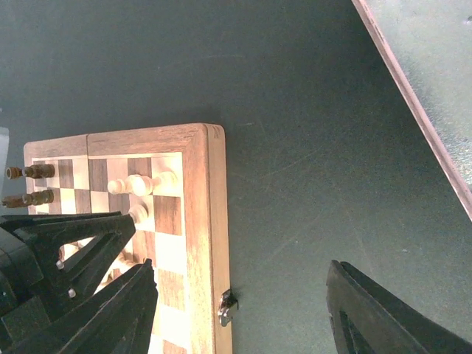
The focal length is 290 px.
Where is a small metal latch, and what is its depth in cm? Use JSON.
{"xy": [228, 302], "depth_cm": 22.4}
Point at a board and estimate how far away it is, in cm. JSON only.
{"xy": [182, 236], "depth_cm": 22.0}
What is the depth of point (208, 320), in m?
0.213
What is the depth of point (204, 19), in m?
0.225
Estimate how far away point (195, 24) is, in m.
0.230
